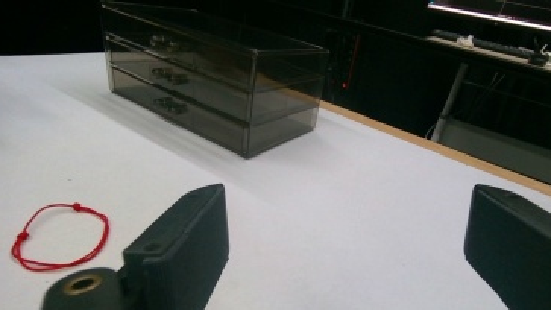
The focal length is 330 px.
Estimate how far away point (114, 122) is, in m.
0.352
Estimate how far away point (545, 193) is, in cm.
45.0
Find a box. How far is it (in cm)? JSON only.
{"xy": [228, 78], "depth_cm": 31.1}
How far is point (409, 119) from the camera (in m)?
1.893
